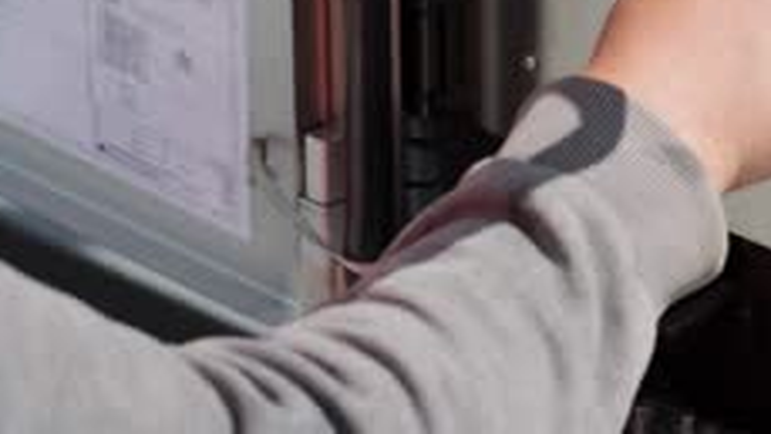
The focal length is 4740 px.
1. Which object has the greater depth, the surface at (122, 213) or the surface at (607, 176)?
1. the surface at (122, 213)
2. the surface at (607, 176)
1
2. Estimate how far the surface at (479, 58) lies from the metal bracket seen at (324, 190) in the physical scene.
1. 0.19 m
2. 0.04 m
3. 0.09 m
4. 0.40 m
3
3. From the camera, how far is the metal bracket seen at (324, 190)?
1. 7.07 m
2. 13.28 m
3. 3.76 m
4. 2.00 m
4
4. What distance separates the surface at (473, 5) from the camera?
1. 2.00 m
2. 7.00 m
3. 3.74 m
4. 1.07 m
1
